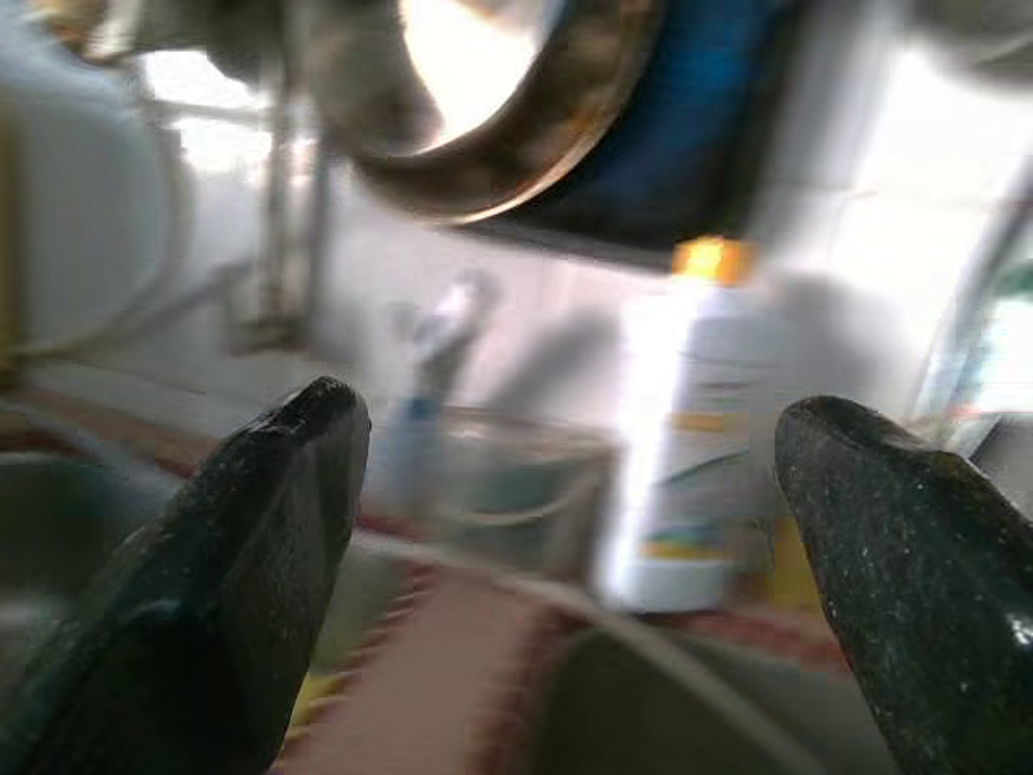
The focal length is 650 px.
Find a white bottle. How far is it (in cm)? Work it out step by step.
Position in the image: (698, 351)
Endpoints: (670, 611), (707, 238)
Size in the image = sqrt((707 - 670)^2 + (611 - 238)^2) = 375 px
True size: about 22.7 cm
Distance = focal length * true size / size in the image = 650 * 22.7 / 375 = 39.3 cm
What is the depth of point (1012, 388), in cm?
36.3
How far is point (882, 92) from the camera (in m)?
0.40
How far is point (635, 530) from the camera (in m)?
0.39
